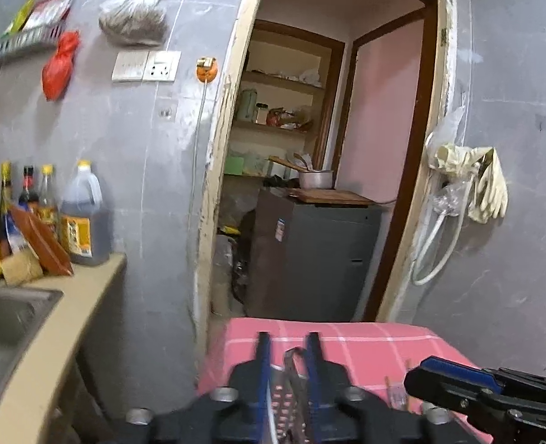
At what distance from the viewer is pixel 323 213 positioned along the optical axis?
1.225 meters

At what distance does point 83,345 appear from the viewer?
2.309ft

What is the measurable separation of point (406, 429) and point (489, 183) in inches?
34.55

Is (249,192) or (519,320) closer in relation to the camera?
(519,320)

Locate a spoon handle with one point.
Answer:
(295, 364)

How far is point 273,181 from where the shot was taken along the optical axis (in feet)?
6.405

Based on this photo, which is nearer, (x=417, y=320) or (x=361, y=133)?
(x=417, y=320)

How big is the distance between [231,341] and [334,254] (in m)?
0.937

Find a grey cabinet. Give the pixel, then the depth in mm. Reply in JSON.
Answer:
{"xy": [315, 262], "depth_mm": 1275}

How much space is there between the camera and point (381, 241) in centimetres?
131.6

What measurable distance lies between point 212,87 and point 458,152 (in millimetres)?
755

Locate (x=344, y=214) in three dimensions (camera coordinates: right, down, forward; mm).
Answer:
(329, -39, 1262)

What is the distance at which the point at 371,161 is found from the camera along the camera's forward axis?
152.1 cm

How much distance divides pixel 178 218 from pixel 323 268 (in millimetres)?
795

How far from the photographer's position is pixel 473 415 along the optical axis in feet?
0.285

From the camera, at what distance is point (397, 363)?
0.406 meters

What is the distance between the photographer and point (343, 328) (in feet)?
1.619

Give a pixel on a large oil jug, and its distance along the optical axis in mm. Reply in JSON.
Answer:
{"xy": [81, 221], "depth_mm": 549}

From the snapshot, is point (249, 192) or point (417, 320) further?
point (249, 192)

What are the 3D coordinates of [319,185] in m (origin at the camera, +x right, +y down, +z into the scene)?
(0.254, -0.206, 1.532)
